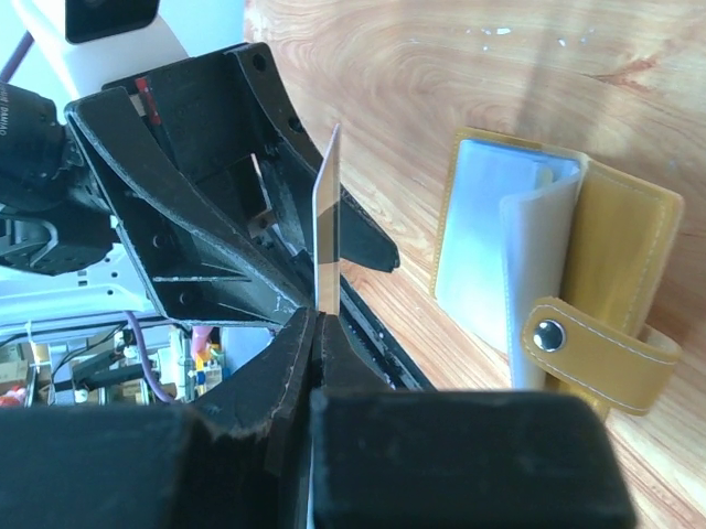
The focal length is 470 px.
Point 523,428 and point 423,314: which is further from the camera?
Point 423,314

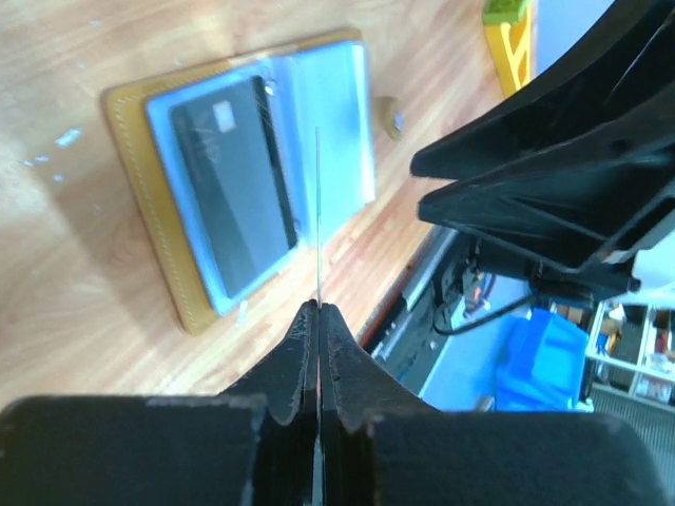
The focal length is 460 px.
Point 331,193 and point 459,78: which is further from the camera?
Point 459,78

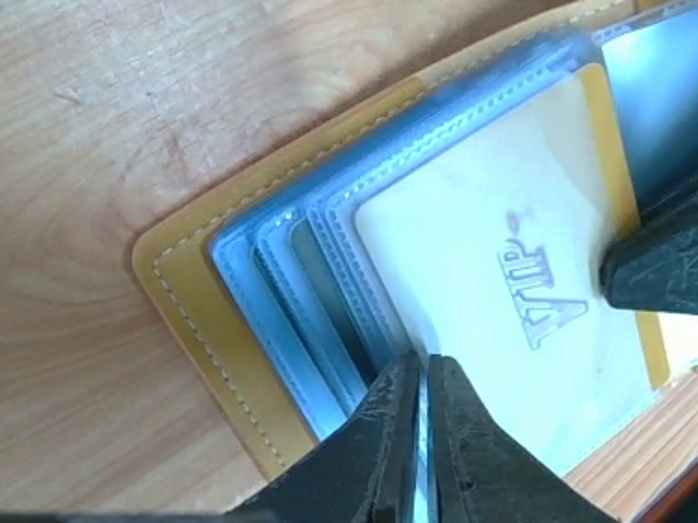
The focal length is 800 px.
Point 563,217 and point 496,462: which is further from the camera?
Point 563,217

